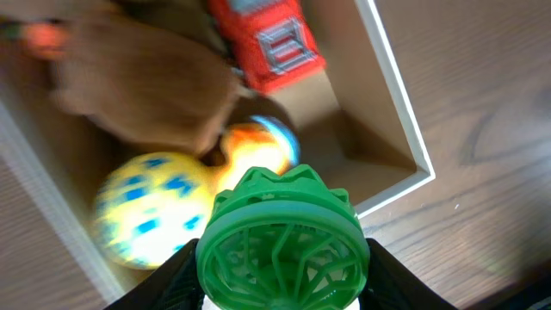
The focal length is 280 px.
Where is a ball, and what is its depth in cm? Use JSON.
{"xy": [156, 195], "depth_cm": 14.7}
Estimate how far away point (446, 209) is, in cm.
28.4
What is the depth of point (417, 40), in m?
0.253
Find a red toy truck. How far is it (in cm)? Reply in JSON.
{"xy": [263, 26], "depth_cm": 17.0}
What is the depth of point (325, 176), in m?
0.252
